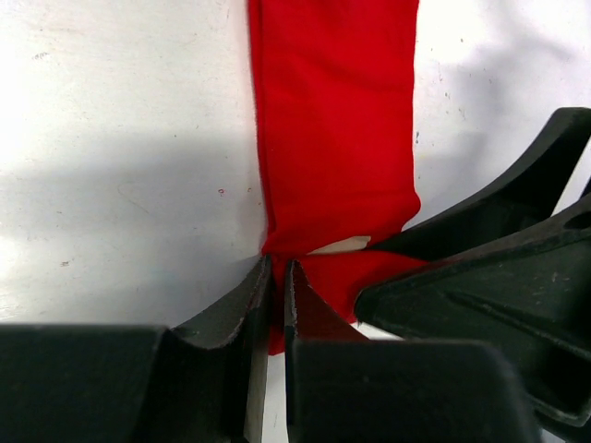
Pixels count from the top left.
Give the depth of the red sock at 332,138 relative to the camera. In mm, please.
156 mm
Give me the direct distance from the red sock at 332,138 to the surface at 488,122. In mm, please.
138 mm
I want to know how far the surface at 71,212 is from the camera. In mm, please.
111 mm
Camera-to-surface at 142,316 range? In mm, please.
129 mm
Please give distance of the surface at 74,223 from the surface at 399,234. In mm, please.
138 mm
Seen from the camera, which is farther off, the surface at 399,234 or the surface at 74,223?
the surface at 399,234
